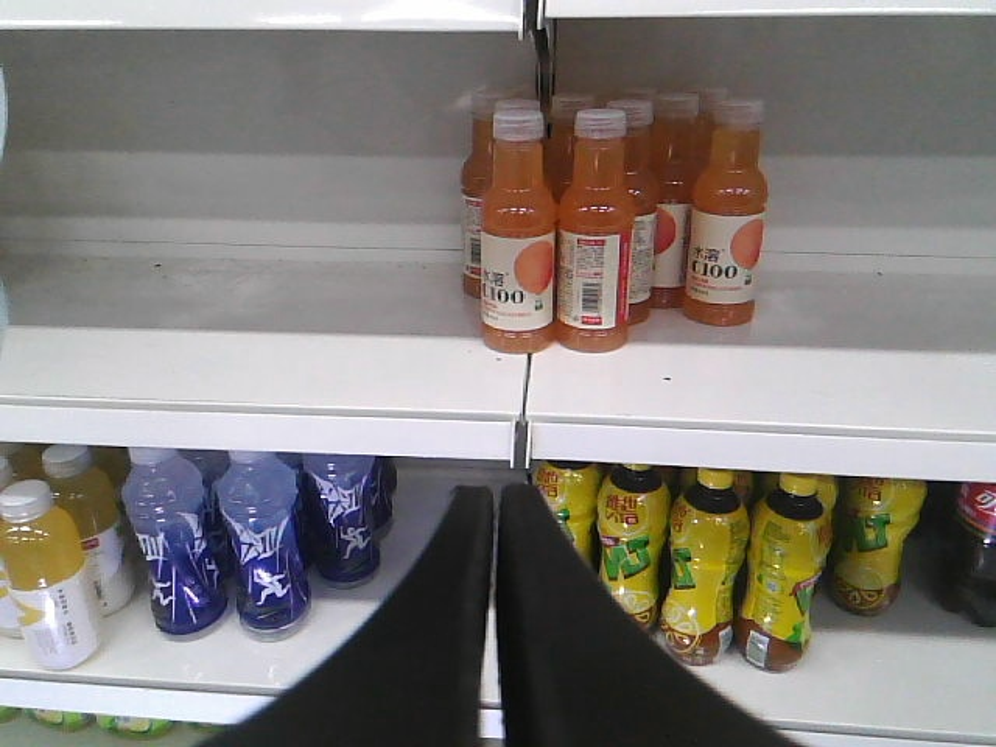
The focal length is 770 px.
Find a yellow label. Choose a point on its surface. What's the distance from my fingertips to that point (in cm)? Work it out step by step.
Where the fingertips would meet: pixel (495, 540), depth ≈ 12.0 cm
Yellow label: pixel (707, 540), depth ≈ 66.7 cm
Forward = object depth − fingertip depth = 66.7 − 12.0 = 54.7 cm
Right of the fingertips ≈ 18.3 cm
Down from the fingertips ≈ 13.6 cm
Total distance = √(forward² + right² + down²) = √(54.7² + 18.3² + 13.6²) = 59.3 cm
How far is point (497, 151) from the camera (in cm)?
61.0
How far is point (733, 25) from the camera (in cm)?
75.3
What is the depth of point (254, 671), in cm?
72.8
